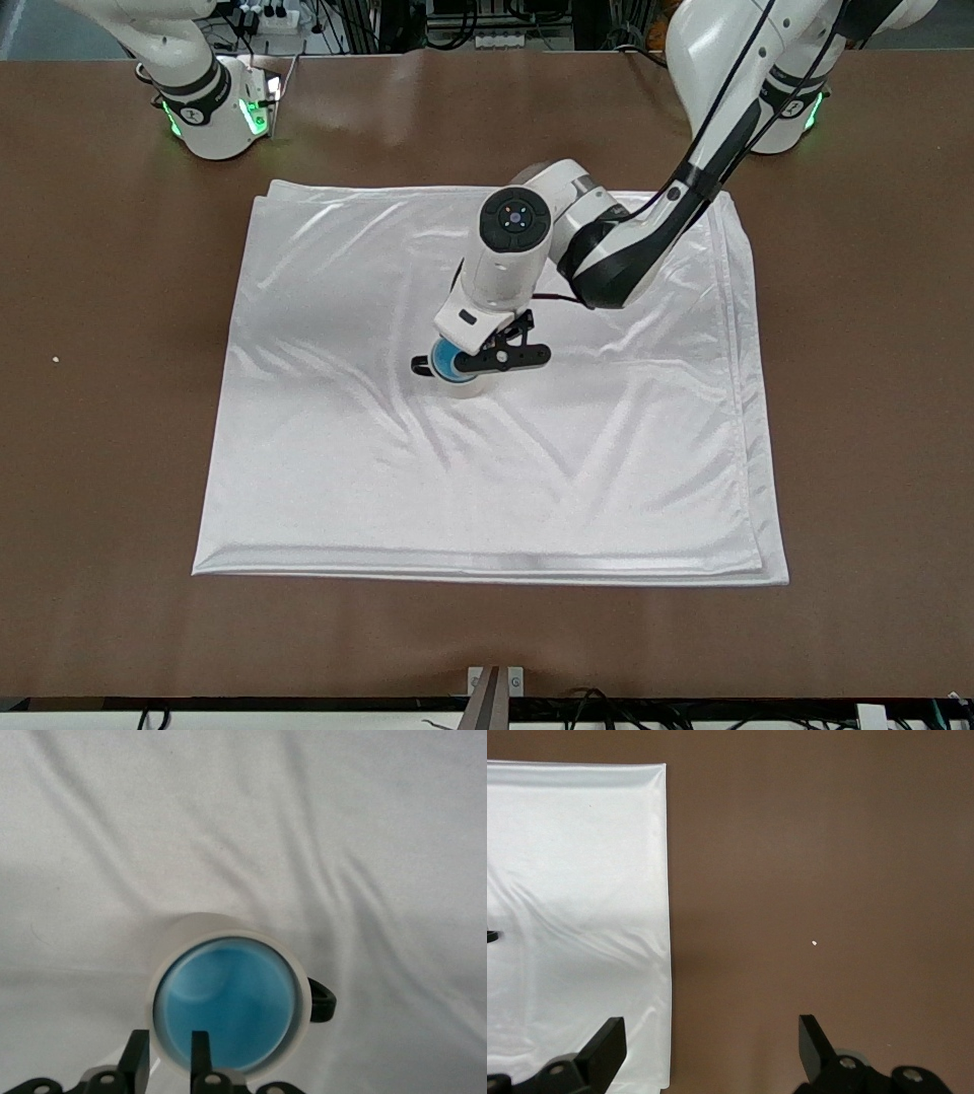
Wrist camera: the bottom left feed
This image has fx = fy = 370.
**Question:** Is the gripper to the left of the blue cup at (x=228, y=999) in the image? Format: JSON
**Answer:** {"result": true}

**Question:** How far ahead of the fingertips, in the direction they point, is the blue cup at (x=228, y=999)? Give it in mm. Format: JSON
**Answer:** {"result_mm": 92}

